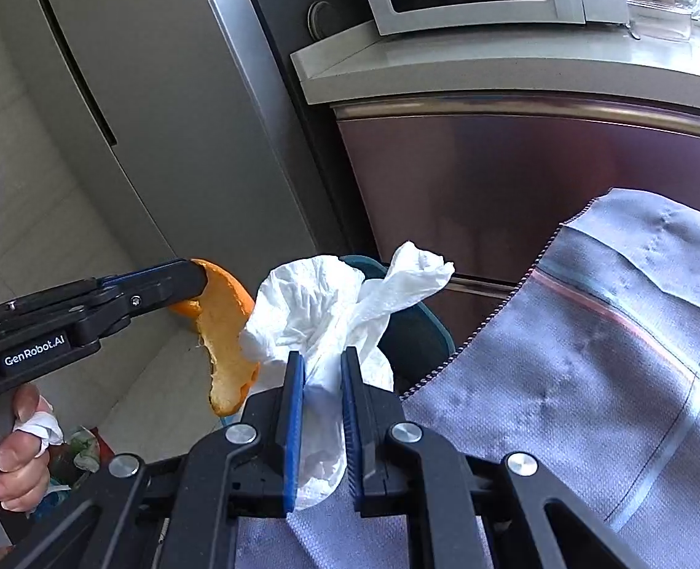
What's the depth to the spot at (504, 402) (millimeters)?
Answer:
Approx. 176 mm
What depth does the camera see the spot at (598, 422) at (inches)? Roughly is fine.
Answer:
Approx. 6 in
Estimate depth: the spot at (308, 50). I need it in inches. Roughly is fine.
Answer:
Approx. 19 in
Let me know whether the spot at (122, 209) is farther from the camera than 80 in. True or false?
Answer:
False
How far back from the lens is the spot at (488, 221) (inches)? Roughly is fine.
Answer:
Approx. 21 in
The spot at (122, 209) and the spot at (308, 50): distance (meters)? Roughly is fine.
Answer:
Approx. 0.78 m
